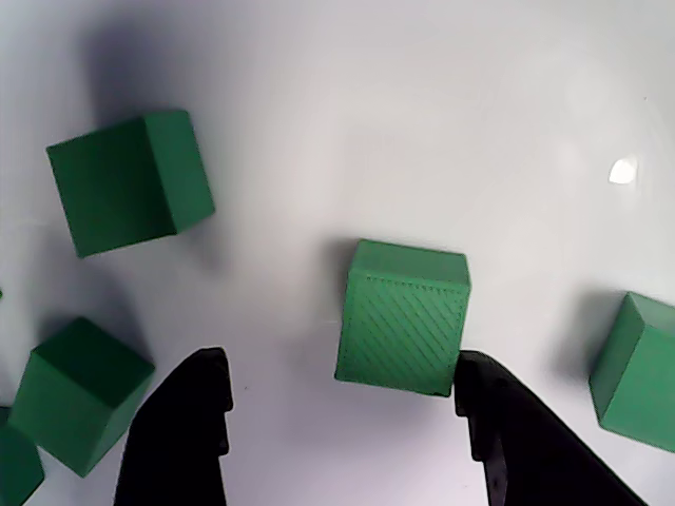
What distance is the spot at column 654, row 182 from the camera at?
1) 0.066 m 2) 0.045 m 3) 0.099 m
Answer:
3
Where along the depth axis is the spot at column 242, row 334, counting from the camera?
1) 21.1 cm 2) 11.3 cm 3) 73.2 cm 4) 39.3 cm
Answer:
2
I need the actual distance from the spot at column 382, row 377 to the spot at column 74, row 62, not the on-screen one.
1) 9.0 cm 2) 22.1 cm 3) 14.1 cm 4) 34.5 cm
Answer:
1
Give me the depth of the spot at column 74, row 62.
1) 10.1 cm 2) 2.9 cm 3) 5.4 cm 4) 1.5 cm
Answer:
1
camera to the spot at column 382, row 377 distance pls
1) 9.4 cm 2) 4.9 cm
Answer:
1
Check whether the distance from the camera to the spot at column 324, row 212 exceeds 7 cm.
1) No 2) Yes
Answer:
2
